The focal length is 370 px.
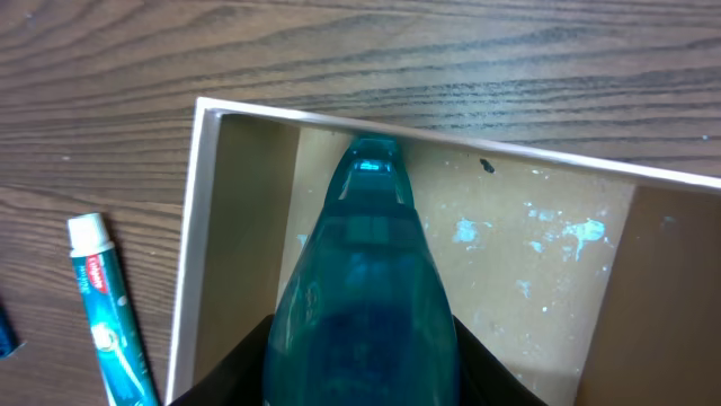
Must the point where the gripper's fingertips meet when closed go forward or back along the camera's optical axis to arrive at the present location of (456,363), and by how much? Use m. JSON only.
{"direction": "back", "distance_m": 0.025}

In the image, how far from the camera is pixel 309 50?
20.3 cm

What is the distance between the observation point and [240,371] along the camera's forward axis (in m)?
0.064

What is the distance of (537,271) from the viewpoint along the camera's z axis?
19.9 centimetres

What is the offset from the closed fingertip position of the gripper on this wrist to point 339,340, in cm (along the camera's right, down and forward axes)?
(-0.2, -1.4, -3.9)

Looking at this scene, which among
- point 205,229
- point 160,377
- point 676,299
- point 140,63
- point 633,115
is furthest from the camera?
point 160,377

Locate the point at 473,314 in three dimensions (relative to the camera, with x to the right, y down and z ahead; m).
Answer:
(0.066, 0.064, 0.207)

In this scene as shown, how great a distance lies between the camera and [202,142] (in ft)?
0.363

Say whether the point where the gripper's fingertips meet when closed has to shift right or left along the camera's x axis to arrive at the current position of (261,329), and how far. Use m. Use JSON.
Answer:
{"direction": "left", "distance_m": 0.021}

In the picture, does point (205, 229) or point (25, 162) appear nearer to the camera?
point (205, 229)

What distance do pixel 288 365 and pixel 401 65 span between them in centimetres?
17.5

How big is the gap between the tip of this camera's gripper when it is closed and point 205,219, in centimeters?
6.1

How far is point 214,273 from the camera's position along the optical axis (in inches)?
5.12

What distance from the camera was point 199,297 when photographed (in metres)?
0.123

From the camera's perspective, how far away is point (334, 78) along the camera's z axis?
20.3cm

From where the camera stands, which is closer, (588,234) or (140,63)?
(588,234)

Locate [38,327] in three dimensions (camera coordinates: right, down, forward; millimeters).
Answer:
(-218, 86, 248)

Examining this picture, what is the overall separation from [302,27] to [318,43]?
13 millimetres

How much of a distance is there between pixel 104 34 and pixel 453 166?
22.0 centimetres

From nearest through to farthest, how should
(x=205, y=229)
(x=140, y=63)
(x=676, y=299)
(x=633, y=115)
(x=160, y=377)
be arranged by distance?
1. (x=205, y=229)
2. (x=676, y=299)
3. (x=633, y=115)
4. (x=140, y=63)
5. (x=160, y=377)

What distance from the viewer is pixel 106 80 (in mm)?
220

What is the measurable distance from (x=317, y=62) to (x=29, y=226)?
8.59 inches

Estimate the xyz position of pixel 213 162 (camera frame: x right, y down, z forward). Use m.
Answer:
(-0.045, -0.012, 0.115)

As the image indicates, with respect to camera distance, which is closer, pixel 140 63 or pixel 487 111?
pixel 487 111

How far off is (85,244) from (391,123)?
7.49 inches

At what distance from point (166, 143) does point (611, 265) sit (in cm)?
26.2

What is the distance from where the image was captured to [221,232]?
0.129 metres
